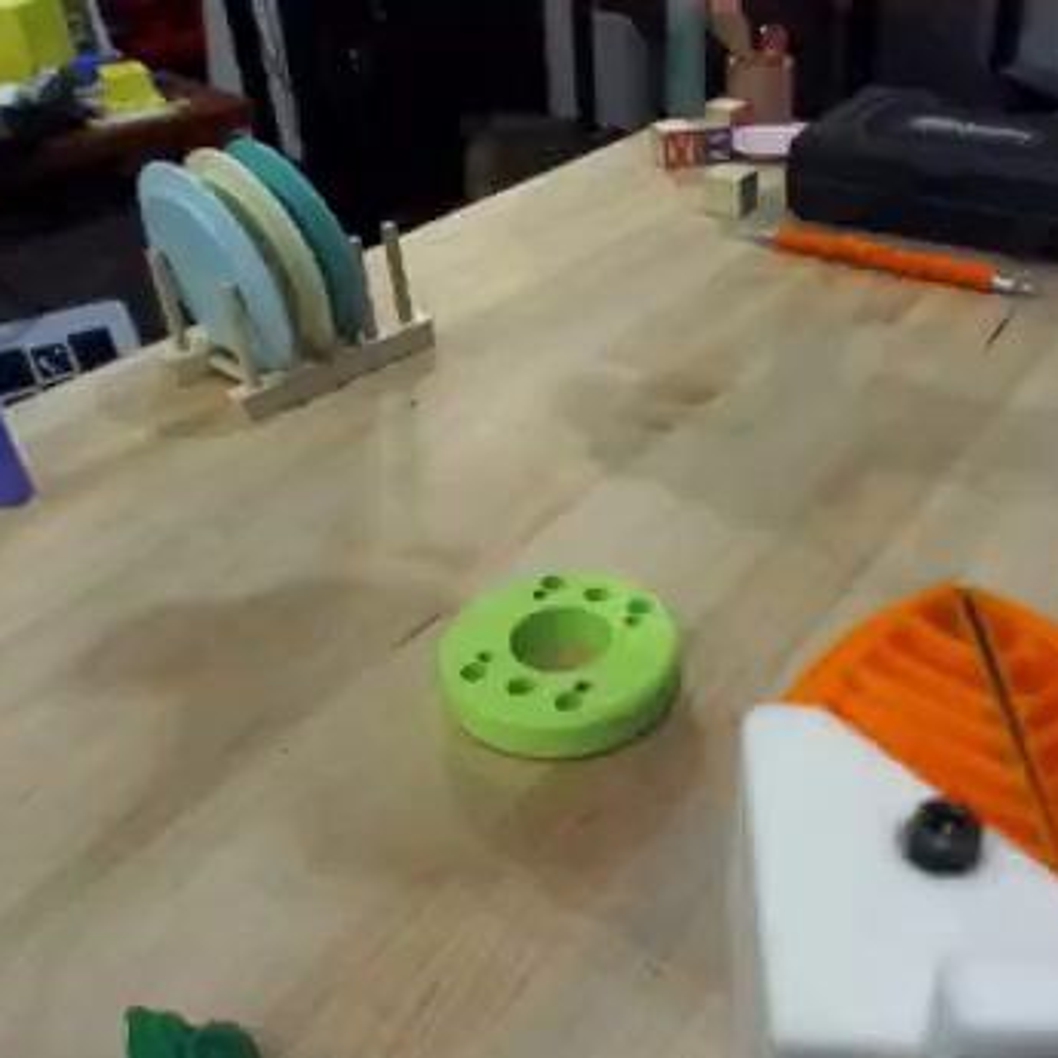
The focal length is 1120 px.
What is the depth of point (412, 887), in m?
0.350
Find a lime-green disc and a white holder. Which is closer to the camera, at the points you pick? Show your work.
Lime-green disc: pixel (559, 645), depth ≈ 43.5 cm
White holder: pixel (265, 394), depth ≈ 58.8 cm
Comparison: 43.5 < 58.8
Closer: lime-green disc
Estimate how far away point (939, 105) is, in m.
0.866
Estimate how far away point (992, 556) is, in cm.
49.0
